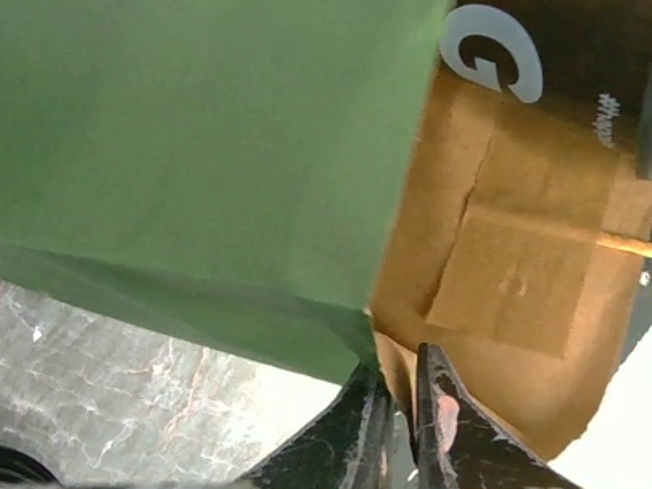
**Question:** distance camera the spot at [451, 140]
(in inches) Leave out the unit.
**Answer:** 8.6

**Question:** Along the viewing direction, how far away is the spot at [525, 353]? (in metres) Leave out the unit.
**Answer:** 0.193

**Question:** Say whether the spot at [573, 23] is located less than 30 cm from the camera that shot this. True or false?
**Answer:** true

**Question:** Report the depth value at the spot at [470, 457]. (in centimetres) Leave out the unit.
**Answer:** 8.3

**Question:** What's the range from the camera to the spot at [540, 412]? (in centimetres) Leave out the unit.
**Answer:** 18.7

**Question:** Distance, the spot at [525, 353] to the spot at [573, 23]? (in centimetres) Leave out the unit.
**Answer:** 9.0

